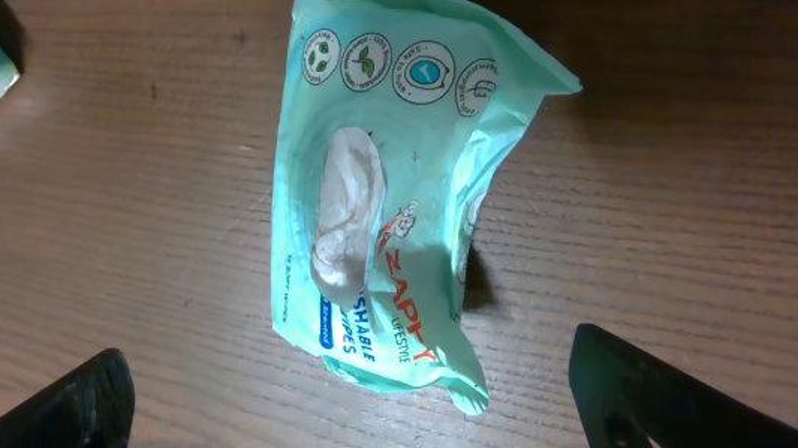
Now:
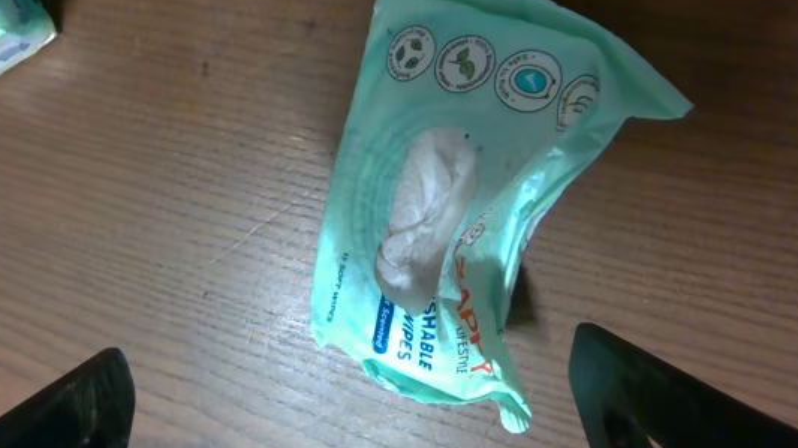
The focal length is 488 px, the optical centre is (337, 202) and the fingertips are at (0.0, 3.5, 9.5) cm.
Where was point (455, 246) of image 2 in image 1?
[378, 240]
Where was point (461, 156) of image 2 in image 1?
[374, 152]
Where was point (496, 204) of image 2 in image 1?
[423, 194]
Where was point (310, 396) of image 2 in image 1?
[294, 391]
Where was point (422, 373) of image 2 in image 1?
[370, 365]
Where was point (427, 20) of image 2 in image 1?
[332, 22]
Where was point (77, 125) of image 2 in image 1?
[51, 157]
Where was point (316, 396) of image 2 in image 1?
[300, 391]
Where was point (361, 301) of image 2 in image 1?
[306, 300]
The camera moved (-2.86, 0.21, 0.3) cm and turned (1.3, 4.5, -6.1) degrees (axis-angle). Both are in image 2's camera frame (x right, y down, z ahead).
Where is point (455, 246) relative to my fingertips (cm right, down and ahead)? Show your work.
Match in image 1: (378, 240)
Lens distortion: small
Without the rotation = (378, 240) rotated by (-1.3, -4.5, 6.1) degrees = (335, 253)
Parallax in x = 335 − 455 = -120 px
Pixels from centre = 335 − 337 = -2 px
Depth = (focal length × move right − pixels from centre × move ahead) ÷ parallax = (488 × (-2.86) − (-2) × 0.3) ÷ (-120) = (-1395.68 − (-0.6)) ÷ (-120) = -1395.08 ÷ (-120) = 11.6 cm
Right of the camera = (x − centre x) × depth ÷ focal length = (455 − 337) × 11.6 ÷ 488 = 2.8 cm
Down from the camera = (y − centre y) × depth ÷ focal length = (246 − 202) × 11.6 ÷ 488 = 1.0 cm
From the fingertips = (right, down, depth) − fingertips = (2.8, 1.0, 11.6) − (0.0, 3.5, 9.5) = (2.8, -2.5, 2.1) cm
Would closing now pinch that exact spot? no
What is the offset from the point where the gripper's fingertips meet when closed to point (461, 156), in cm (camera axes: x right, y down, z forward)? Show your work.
Match in image 1: (374, 152)
Lens distortion: small
Without the rotation = (374, 152) rotated by (-1.3, -4.5, 6.1) degrees = (340, 165)
Parallax in x = 340 − 461 = -121 px
Pixels from centre = 340 − 337 = 3 px
Depth = (focal length × move right − pixels from centre × move ahead) ÷ parallax = (488 × (-2.86) − 3 × 0.3) ÷ (-121) = (-1395.68 − 0.9) ÷ (-121) = -1396.58 ÷ (-121) = 11.5 cm
Right of the camera = (x − centre x) × depth ÷ focal length = (461 − 337) × 11.5 ÷ 488 = 2.9 cm
Down from the camera = (y − centre y) × depth ÷ focal length = (156 − 202) × 11.5 ÷ 488 = -1.1 cm
From the fingertips = (right, down, depth) − fingertips = (2.9, -1.1, 11.5) − (0.0, 3.5, 9.5) = (2.9, -4.6, 2.0) cm
Would closing now pinch that exact spot? no
